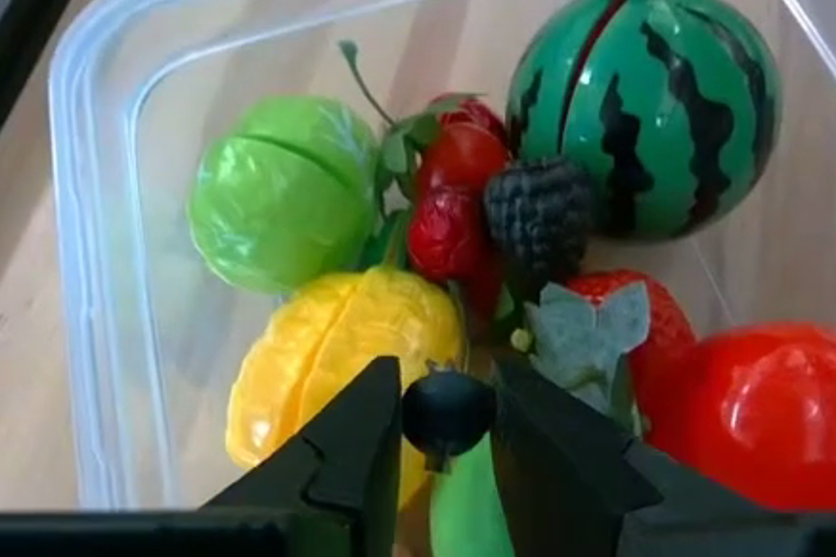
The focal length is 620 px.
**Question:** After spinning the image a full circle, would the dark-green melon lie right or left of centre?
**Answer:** Right.

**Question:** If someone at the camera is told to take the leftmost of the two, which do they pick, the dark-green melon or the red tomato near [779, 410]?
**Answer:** The dark-green melon.

